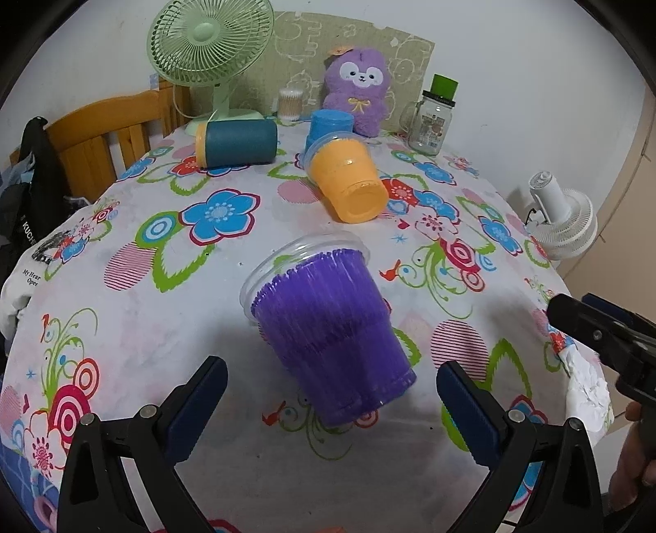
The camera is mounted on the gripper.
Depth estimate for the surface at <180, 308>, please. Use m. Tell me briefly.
About 0.158 m.
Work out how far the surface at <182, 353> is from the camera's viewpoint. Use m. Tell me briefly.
Looks like 0.139 m.
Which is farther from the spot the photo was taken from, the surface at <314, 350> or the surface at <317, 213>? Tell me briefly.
Looks like the surface at <317, 213>.
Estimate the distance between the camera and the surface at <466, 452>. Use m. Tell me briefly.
Estimated at 0.122 m.
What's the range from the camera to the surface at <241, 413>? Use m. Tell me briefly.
About 0.124 m.
